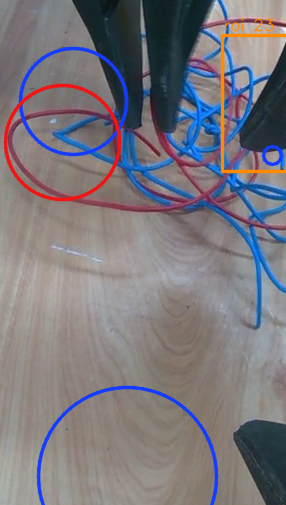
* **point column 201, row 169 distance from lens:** 23.1 cm
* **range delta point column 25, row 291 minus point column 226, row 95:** -6.1 cm
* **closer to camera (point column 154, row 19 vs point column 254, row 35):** point column 154, row 19
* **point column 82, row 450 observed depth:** 17.0 cm
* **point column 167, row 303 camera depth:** 19.9 cm
